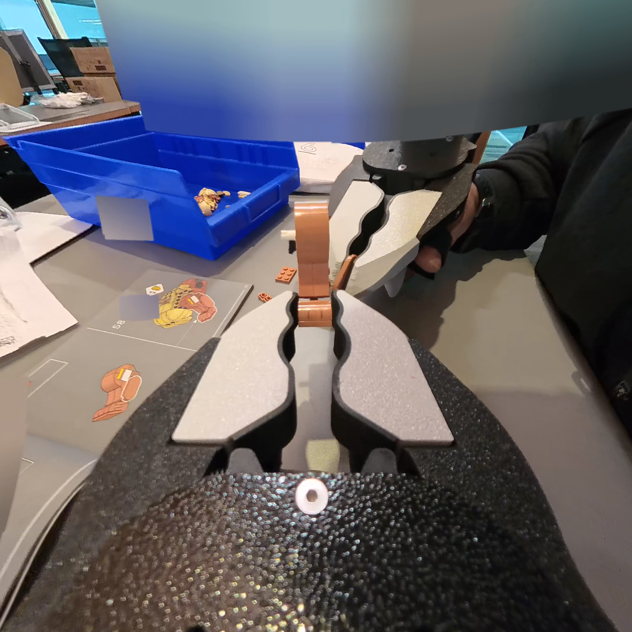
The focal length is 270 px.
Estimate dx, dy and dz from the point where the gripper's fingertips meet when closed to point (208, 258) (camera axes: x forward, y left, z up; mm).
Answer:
(174, 127, 58)

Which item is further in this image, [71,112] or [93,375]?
[71,112]

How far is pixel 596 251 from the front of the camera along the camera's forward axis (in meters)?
0.21

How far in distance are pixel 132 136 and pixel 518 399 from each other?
0.63m

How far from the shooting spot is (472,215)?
0.26 metres

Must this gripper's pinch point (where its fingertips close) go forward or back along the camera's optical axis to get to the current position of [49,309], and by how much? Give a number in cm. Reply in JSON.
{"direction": "forward", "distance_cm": 11.6}

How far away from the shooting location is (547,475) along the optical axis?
0.516 ft

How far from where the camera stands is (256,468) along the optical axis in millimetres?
56

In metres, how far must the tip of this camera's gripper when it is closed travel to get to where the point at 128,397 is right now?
0.16

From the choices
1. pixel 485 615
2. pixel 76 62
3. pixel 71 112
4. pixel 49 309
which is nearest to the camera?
pixel 485 615

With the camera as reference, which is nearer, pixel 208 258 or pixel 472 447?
pixel 472 447

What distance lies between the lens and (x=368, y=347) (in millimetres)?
90

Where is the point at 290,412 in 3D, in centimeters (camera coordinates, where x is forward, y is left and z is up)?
(7.3, 0.7, -2.7)

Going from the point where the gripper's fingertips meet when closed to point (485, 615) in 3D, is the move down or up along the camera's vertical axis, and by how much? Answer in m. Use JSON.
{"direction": "down", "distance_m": 0.052}

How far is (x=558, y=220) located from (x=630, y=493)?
23.6 centimetres

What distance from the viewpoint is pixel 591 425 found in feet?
0.58

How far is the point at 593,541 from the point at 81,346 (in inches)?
14.40

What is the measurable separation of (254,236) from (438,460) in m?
0.35

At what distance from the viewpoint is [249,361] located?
84 mm

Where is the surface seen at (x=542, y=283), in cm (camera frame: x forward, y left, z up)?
(28.0, -24.0, 3.5)

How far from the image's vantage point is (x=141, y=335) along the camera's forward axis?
0.767 feet

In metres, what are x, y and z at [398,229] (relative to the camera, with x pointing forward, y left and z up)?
(0.162, -0.050, 0.053)

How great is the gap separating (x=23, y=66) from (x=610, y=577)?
3435 millimetres

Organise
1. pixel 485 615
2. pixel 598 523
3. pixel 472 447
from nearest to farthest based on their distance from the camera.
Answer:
1. pixel 485 615
2. pixel 472 447
3. pixel 598 523

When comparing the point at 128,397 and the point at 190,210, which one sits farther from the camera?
the point at 190,210

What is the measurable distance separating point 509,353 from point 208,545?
252 mm

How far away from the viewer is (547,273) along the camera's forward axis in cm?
27.0
